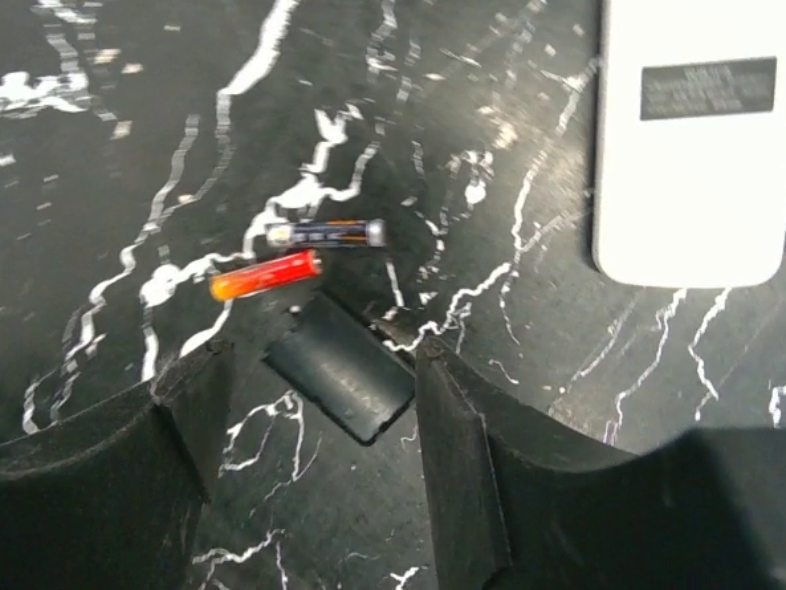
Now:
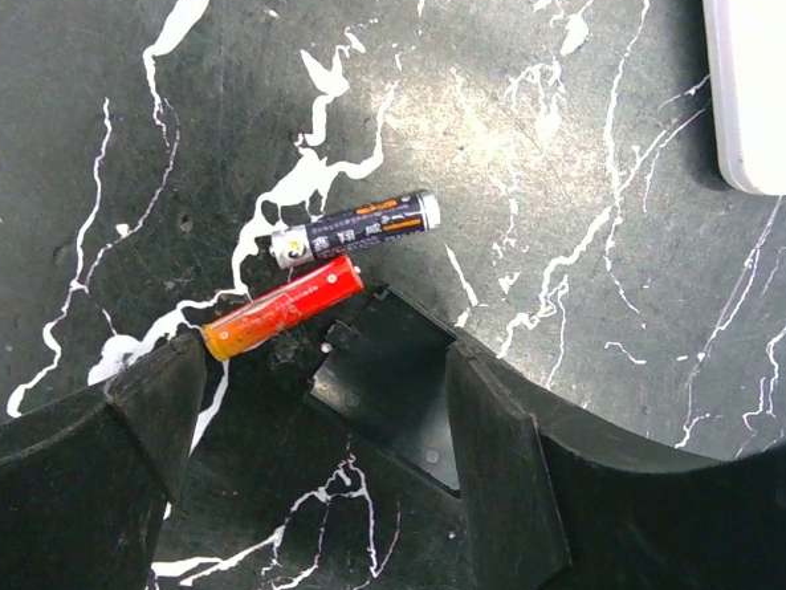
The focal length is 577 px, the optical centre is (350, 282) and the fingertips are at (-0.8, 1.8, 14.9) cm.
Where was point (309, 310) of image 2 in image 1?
[282, 280]
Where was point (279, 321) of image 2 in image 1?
[260, 282]
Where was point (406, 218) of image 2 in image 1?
[357, 234]
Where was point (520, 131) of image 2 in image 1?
[454, 194]
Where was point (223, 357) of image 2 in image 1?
[224, 296]
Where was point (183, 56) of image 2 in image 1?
[244, 98]
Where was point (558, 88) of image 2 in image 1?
[488, 170]
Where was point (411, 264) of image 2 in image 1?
[361, 267]
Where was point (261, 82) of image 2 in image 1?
[288, 125]
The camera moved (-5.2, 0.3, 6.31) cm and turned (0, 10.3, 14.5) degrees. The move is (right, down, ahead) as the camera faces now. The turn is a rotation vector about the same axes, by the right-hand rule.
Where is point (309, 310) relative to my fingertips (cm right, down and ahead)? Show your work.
Match in image 1: (282, 280)
Lens distortion: small
Corrected for the turn = (282, 280) rotated by (0, -10.3, -14.5) degrees = (176, 311)
Parallax in x = 176 - 309 = -133 px
Pixels from centre = 176 - 350 = -174 px
Depth = (focal length × move right - pixels from centre × move ahead) / parallax = (577 × (-5.2) - (-174) × 6.31) / (-133) = (-3000.4 - (-1097.94)) / (-133) = -1902.46 / (-133) = 14.3 cm
Right of the camera = (x - centre x) × depth / focal length = (309 - 350) × 14.3 / 577 = -1.0 cm
Down from the camera = (y - centre y) × depth / focal length = (310 - 282) × 14.3 / 577 = 0.7 cm
Offset = (right, down, depth) - fingertips = (-1.0, 0.7, 14.3) - (-0.8, 1.8, 14.9) = (-0.2, -1.1, -0.6) cm
Between the fingers? maybe
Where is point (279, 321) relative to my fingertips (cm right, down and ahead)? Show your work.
Match in image 1: (260, 282)
Lens distortion: small
Corrected for the turn = (260, 282) rotated by (0, -10.3, -14.5) degrees = (154, 319)
Parallax in x = 154 - 279 = -125 px
Pixels from centre = 154 - 350 = -196 px
Depth = (focal length × move right - pixels from centre × move ahead) / parallax = (577 × (-5.2) - (-196) × 6.31) / (-125) = (-3000.4 - (-1236.76)) / (-125) = -1763.64 / (-125) = 14.1 cm
Right of the camera = (x - centre x) × depth / focal length = (279 - 350) × 14.1 / 577 = -1.7 cm
Down from the camera = (y - centre y) × depth / focal length = (321 - 282) × 14.1 / 577 = 1.0 cm
Offset = (right, down, depth) - fingertips = (-1.7, 1.0, 14.1) - (-0.8, 1.8, 14.9) = (-0.9, -0.8, -0.8) cm
Between the fingers? maybe
